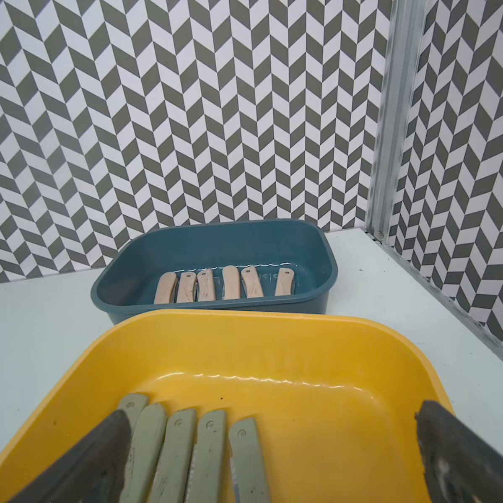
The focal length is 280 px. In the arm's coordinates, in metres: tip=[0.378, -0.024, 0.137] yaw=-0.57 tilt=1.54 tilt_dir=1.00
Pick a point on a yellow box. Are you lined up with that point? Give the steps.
Yellow box: at (267, 332)
Going straight down, the gripper lands: below the picture
Gap right in the picture ≈ 0.009 m
Gap up in the picture ≈ 0.104 m
Picture right, in the arm's axes = (cos(yaw), sin(yaw)) = (cos(-0.57), sin(-0.57)) = (0.842, -0.540)
Picture up, in the arm's axes = (-sin(yaw), cos(yaw)) = (0.540, 0.842)
Move = gap right × picture right + gap up × picture up = 0.009 × (0.842, -0.540) + 0.104 × (0.540, 0.842) = (0.064, 0.083) m
Goal = tip + move = (0.378, -0.024) + (0.064, 0.083) = (0.442, 0.059) m
Length of the move = √(0.064² + 0.083²) = 0.105 m
Lined up (within 0.02 m)? 0.105 ≥ 0.02, so no
